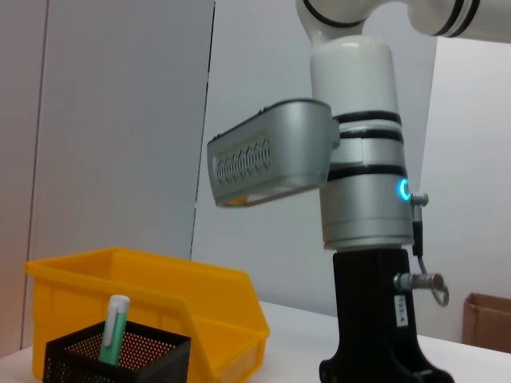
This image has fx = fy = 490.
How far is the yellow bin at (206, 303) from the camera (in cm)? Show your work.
True span ≈ 23.5 cm
Opposite edges: (34, 311), (264, 319)
Span in pixels = √((264 − 34)² + (319 − 311)²) = 230 px
Distance = focal length × true span ÷ span in pixels = 490 × 23.5 ÷ 230 = 50.1 cm
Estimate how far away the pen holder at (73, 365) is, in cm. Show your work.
True span ≈ 9.6 cm
Opposite edges: (45, 352), (189, 352)
Span in pixels = 189 − 45 = 144 px
Distance = focal length × true span ÷ span in pixels = 490 × 9.6 ÷ 144 = 32.7 cm
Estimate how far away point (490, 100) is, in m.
2.448
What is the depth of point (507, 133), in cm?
243.3
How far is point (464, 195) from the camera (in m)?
2.511
